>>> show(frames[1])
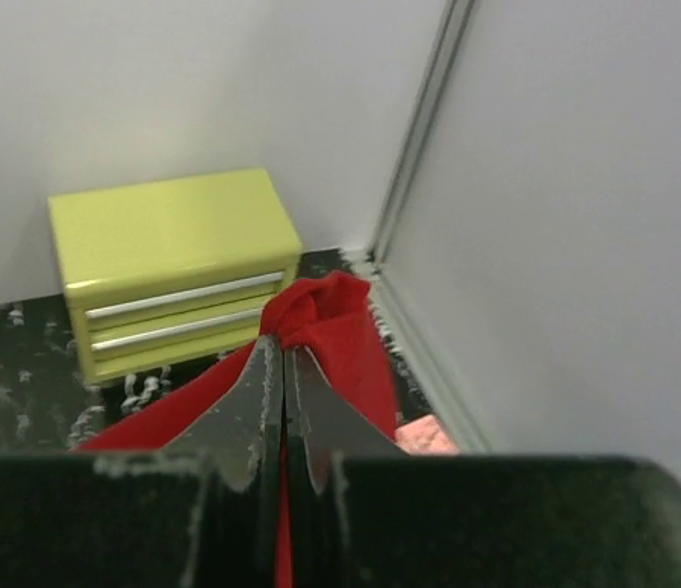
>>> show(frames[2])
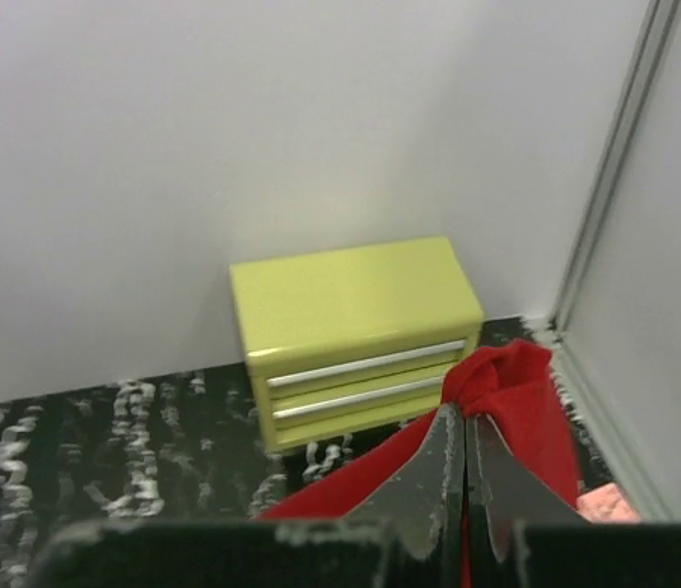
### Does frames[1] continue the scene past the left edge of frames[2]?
No

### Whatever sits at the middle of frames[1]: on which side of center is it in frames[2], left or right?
Right

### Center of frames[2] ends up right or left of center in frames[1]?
Left

